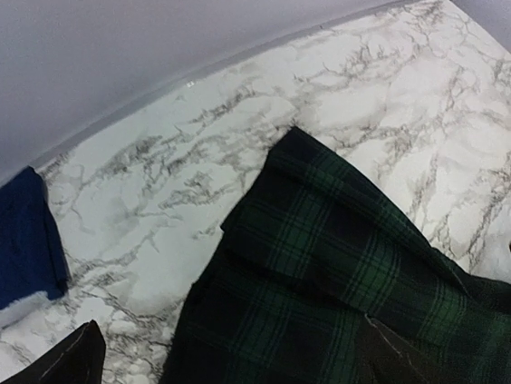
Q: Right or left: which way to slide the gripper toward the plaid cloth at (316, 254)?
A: Right
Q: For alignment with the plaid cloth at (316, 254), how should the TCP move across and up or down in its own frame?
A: Right by 8.4 centimetres, then down by 8.9 centimetres
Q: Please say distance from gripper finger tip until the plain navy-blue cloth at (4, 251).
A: About 38.8 centimetres
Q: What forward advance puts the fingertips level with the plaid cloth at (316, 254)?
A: About 16.2 centimetres
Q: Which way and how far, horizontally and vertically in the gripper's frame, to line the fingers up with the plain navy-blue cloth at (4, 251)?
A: Left by 30.3 centimetres, then down by 13.4 centimetres
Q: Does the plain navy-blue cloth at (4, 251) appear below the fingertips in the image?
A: No
